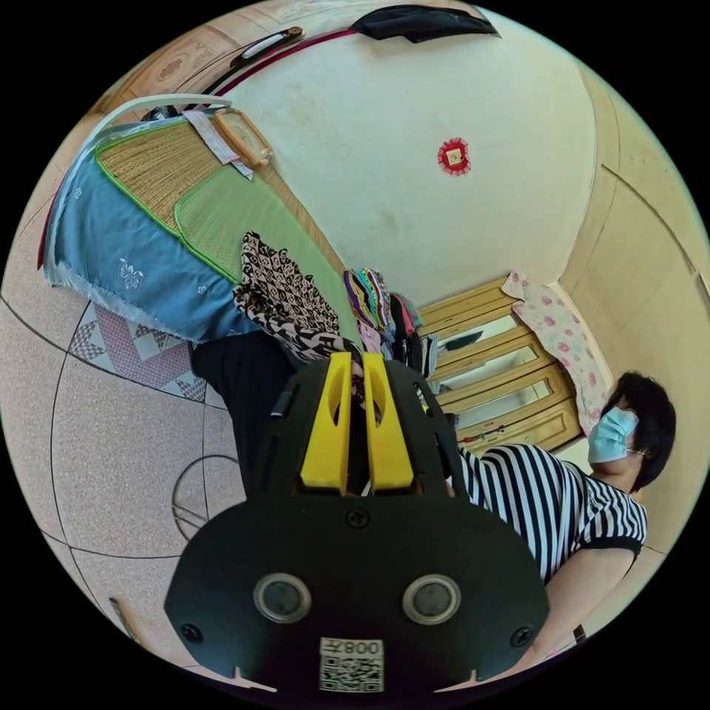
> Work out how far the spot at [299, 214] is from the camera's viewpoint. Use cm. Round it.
~114 centimetres
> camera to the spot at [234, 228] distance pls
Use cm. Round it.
~54 centimetres
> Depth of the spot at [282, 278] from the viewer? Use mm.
~699 millimetres
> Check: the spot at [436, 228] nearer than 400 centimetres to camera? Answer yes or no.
yes
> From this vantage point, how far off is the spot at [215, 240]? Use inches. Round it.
~18 inches
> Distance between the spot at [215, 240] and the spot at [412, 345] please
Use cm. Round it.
~184 centimetres
